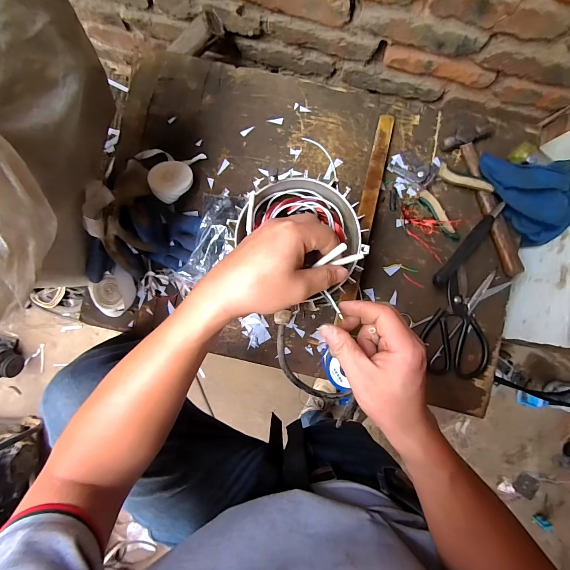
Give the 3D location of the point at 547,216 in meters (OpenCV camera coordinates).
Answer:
(0.366, -0.094, 0.436)

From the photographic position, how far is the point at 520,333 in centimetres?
47.2

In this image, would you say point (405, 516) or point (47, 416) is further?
point (405, 516)

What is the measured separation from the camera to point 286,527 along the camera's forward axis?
0.28 metres

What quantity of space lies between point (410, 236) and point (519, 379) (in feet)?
3.42

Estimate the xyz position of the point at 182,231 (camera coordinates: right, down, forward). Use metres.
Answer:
(-0.161, -0.083, 0.466)

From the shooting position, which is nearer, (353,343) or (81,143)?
(353,343)

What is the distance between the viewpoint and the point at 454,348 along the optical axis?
47.6 centimetres

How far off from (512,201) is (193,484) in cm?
58.6

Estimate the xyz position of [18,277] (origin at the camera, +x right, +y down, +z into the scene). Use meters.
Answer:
(-0.222, -0.006, 0.243)

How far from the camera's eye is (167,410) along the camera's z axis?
25.5 centimetres

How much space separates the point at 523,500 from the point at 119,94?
1.64 meters

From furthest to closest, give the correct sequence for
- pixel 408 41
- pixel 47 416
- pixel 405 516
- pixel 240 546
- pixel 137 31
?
pixel 137 31
pixel 408 41
pixel 405 516
pixel 47 416
pixel 240 546

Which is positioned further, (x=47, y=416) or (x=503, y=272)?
(x=503, y=272)

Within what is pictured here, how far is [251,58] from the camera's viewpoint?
0.67 m

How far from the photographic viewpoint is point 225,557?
0.24 metres

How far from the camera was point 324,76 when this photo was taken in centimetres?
67.6

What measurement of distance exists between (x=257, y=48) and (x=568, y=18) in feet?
1.68

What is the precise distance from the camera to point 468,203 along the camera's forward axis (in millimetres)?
487

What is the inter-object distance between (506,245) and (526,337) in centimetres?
14.2

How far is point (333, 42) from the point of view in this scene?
0.59 m

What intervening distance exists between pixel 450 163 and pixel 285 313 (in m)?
0.38

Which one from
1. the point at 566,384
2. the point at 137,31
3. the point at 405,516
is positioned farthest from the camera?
the point at 566,384
